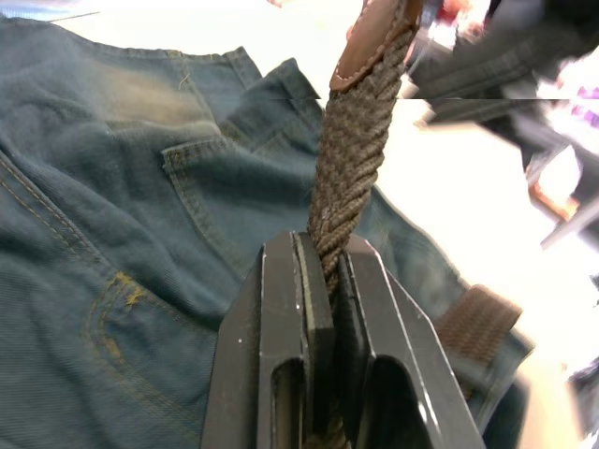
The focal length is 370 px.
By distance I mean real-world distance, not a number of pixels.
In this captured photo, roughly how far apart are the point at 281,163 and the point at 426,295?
13.4 centimetres

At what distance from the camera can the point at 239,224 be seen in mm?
234

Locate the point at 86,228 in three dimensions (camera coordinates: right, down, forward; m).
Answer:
(-0.104, 0.003, 0.185)

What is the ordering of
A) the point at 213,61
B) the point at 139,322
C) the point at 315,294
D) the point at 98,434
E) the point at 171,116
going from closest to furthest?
the point at 315,294 < the point at 98,434 < the point at 139,322 < the point at 171,116 < the point at 213,61

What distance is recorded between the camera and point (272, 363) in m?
0.055

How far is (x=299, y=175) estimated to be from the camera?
26.8 cm

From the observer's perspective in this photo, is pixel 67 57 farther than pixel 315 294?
Yes

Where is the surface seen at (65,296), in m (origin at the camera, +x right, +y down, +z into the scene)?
(-0.101, 0.033, 0.163)

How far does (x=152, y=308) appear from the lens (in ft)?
0.567

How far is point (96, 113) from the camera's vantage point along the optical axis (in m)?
0.237

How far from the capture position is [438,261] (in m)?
0.261

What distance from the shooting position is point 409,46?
0.073 metres

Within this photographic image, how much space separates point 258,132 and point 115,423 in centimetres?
21.2

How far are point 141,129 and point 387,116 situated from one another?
20.2cm

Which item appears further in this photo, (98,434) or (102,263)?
(102,263)

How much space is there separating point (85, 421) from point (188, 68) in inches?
11.86

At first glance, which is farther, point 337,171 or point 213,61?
point 213,61

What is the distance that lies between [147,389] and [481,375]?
0.521 ft

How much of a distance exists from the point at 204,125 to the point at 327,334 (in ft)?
0.770

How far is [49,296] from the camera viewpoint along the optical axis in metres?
0.161

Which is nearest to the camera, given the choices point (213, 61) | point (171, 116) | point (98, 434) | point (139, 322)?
point (98, 434)

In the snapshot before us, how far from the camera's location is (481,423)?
0.565 ft

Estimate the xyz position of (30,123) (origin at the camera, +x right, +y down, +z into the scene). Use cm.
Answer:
(-15.5, -5.9, 21.6)
